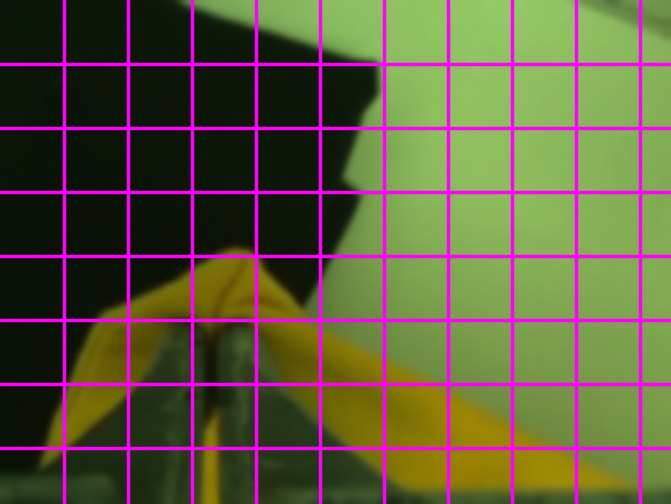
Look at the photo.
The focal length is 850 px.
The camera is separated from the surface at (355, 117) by thirty-one centimetres.
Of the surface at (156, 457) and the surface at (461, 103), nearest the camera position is the surface at (156, 457).
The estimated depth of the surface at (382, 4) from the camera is thirty-five centimetres.
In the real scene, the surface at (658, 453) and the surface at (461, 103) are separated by fifteen centimetres, point to point.
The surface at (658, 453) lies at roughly thirty-one centimetres from the camera.
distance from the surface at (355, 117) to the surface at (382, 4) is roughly seven centimetres
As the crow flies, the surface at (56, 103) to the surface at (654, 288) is twenty-three centimetres.
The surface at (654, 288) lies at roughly thirty-three centimetres from the camera.
